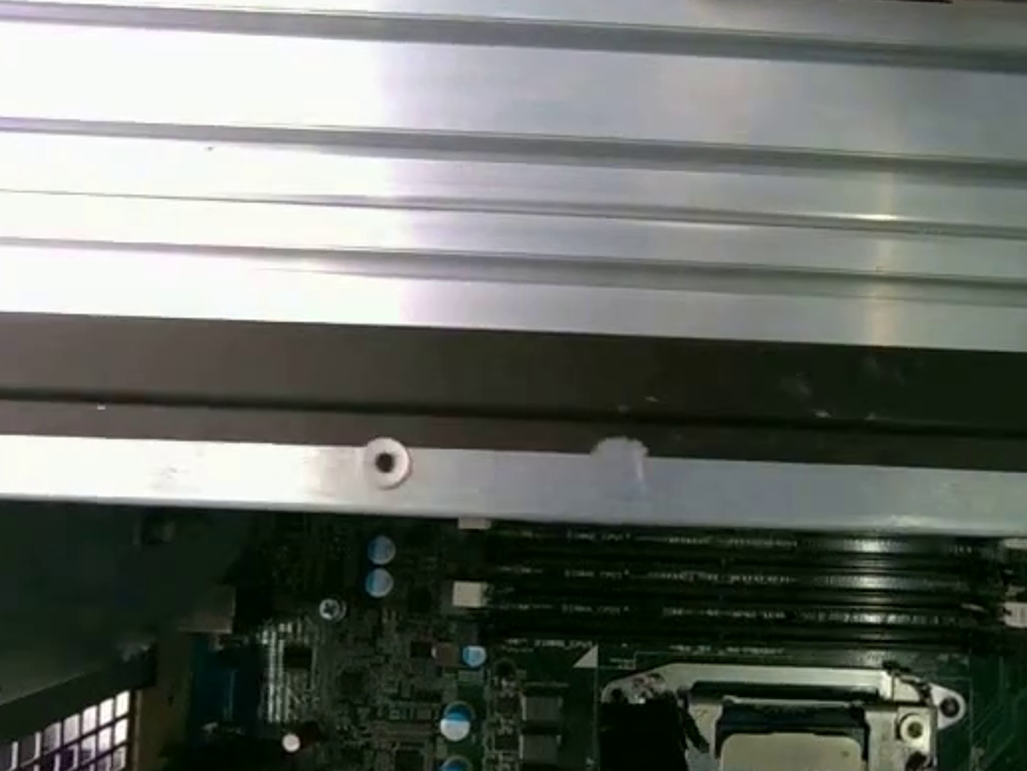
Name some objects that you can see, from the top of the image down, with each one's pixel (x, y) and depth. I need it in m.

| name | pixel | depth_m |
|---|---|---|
| black RAM slot | [499, 539] | 0.216 |
| black RAM slot | [527, 573] | 0.221 |
| black RAM slot | [592, 597] | 0.220 |
| black RAM slot | [509, 624] | 0.219 |

